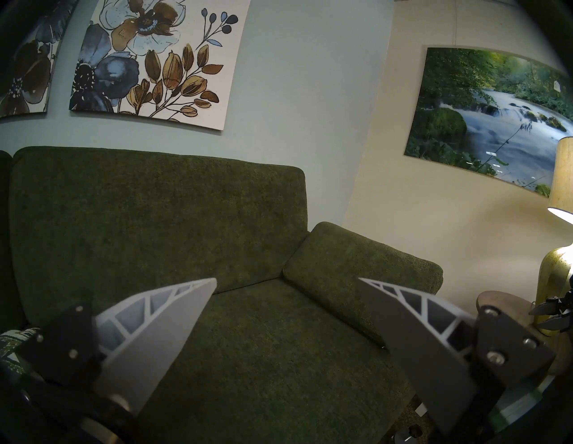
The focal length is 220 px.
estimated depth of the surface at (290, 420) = 0.361m
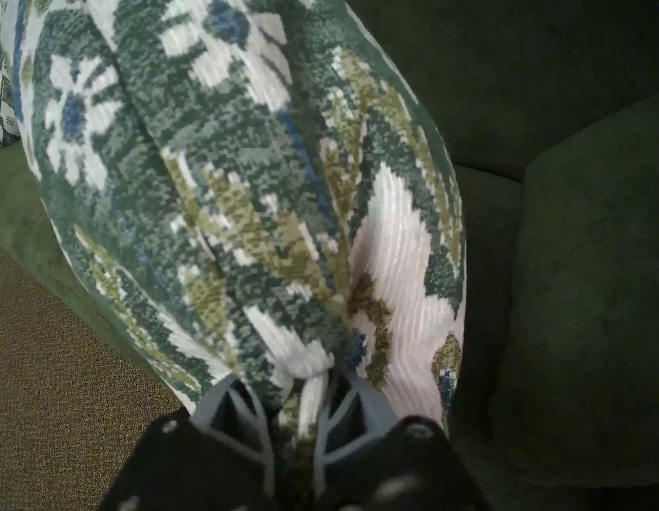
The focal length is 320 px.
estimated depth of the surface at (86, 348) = 0.956m
